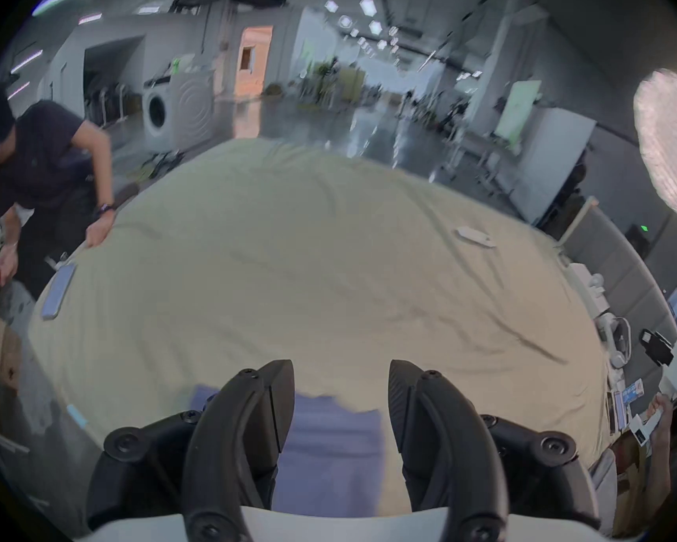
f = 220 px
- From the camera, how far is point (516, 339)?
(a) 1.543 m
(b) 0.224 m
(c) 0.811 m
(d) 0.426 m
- (d)
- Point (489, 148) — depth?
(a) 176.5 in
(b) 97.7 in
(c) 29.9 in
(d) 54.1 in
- (b)
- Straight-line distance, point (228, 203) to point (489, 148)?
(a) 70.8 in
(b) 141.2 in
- (b)
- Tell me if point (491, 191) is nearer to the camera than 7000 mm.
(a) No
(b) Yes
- (b)
